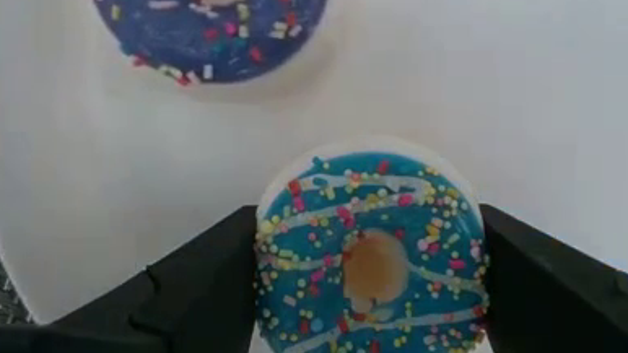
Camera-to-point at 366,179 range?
88 mm.
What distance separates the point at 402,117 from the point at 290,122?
23 mm.
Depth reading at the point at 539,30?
109 mm.
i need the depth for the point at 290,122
106 mm.
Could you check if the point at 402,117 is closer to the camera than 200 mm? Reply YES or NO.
YES.
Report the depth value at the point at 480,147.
111 mm.
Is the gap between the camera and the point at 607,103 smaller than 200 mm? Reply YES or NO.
YES.
